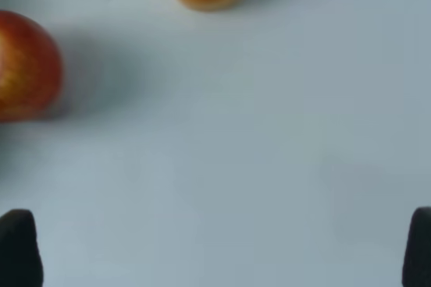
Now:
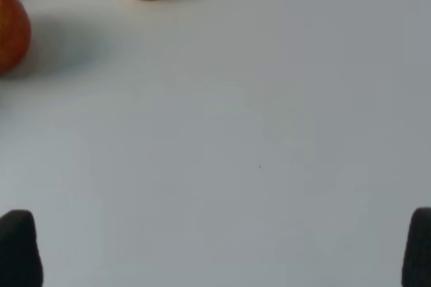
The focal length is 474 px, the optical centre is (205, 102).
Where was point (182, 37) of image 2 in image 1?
[249, 68]
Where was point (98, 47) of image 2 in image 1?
[145, 79]
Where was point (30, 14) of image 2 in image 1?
[58, 27]
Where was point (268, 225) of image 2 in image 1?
out of view
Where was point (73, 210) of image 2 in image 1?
out of view
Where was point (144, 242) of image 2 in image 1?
out of view
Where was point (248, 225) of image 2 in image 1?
out of view
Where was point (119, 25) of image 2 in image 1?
[170, 47]
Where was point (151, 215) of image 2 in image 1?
out of view
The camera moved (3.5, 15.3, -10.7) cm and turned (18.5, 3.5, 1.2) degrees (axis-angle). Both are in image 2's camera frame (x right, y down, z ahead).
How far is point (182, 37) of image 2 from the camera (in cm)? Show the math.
Same point in image 1: (249, 68)
Lens distortion: small
Corrected for the turn = (249, 68) rotated by (-18.5, -3.5, -1.2) degrees = (221, 223)
Disparity in y = 223 − 37 = 186 px
Pixels from centre = 223 − 102 = 121 px
Depth = (focal length × move down − pixels from centre × move ahead) / disparity = (474 × 15.3 − 121 × (-10.7)) / 186 = (7252.2 − (-1294.7)) / 186 = 8546.9 / 186 = 46.0 cm
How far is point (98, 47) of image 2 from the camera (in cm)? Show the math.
Same point in image 1: (145, 79)
Lens distortion: small
Corrected for the turn = (145, 79) rotated by (-18.5, -3.5, -1.2) degrees = (113, 238)
Disparity in y = 238 − 47 = 191 px
Pixels from centre = 238 − 102 = 136 px
Depth = (focal length × move down − pixels from centre × move ahead) / disparity = (474 × 15.3 − 136 × (-10.7)) / 191 = (7252.2 − (-1455.2)) / 191 = 8707.4 / 191 = 45.6 cm
